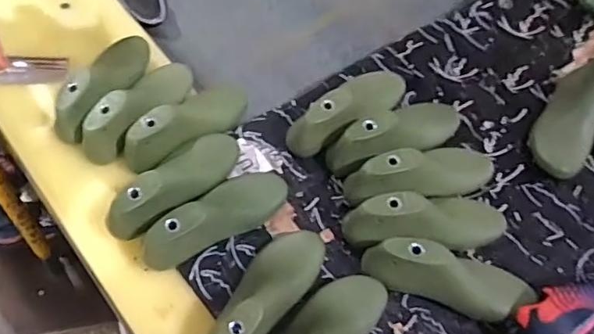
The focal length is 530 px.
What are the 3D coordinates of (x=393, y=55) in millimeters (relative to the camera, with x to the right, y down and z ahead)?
(146, -175, 917)

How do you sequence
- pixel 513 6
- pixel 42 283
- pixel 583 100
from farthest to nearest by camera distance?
pixel 42 283
pixel 513 6
pixel 583 100

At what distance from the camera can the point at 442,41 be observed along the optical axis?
38.03 inches

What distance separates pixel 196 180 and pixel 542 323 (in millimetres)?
434

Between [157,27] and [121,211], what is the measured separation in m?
0.442

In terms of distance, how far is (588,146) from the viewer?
884 millimetres

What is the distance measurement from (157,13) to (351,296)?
0.589 m

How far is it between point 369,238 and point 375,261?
0.106 feet

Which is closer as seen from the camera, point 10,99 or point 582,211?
point 10,99

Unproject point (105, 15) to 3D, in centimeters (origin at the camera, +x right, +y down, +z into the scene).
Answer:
(-32.0, -25.0, 86.4)

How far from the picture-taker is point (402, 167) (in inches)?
27.13

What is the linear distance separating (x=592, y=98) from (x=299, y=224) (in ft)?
1.441

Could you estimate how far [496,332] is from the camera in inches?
27.07

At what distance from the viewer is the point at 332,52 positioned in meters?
0.970

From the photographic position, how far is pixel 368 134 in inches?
27.79

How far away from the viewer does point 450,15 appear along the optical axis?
101.0 centimetres

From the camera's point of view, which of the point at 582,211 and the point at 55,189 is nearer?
the point at 55,189

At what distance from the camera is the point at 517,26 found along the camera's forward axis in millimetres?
1044

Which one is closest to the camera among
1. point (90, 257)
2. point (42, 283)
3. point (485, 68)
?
point (90, 257)

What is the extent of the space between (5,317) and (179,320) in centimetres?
87.0

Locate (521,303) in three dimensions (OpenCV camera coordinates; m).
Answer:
(0.266, 0.170, 0.688)

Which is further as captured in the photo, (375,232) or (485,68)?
(485,68)

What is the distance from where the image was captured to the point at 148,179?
0.601m
